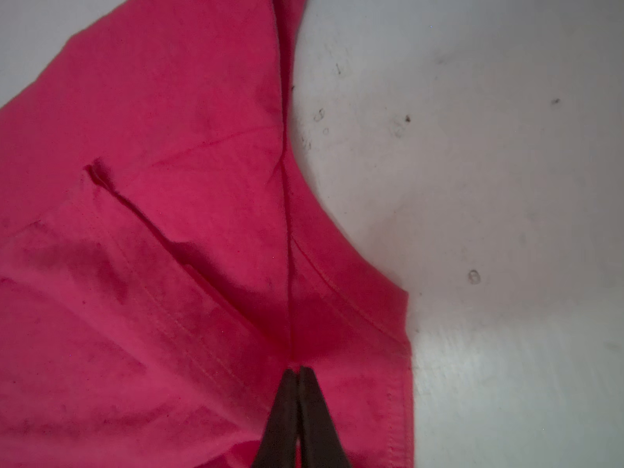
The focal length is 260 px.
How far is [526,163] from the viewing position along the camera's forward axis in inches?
4.53

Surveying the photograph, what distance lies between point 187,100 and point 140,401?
0.176 m

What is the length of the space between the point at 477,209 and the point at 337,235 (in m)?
0.062

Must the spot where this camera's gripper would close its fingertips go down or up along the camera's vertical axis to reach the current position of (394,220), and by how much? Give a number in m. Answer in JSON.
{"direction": "up", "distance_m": 0.056}

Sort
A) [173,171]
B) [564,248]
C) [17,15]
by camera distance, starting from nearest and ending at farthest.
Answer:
[564,248], [173,171], [17,15]

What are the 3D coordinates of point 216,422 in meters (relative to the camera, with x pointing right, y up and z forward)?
(-0.055, -0.100, 0.147)

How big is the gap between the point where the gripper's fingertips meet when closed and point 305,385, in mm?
15

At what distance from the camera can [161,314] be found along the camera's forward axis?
0.140 metres

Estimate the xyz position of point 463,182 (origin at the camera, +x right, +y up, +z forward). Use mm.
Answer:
(67, 21, 120)

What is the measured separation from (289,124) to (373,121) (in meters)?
0.042

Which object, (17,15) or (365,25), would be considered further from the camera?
(17,15)

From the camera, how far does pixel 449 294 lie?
12.4cm

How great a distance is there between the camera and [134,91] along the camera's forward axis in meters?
0.147

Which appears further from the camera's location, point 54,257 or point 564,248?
point 54,257

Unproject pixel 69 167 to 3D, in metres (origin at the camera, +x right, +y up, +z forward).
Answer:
(-0.161, 0.041, 0.164)

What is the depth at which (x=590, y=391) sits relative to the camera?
114 mm

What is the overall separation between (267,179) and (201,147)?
40mm

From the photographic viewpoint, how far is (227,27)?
0.131m

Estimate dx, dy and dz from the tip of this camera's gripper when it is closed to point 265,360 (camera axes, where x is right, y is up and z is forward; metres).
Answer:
(-0.018, -0.012, 0.042)

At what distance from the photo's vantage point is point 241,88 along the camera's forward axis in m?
0.129

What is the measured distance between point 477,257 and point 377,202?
0.160 feet

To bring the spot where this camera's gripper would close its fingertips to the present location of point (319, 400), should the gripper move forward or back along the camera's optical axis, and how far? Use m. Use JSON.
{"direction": "back", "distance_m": 0.019}

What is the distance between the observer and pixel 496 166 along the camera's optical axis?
0.385ft

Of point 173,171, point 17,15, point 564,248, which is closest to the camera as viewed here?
point 564,248

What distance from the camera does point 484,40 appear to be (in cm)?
11.6

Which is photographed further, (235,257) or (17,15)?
(17,15)

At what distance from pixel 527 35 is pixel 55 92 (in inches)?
10.24
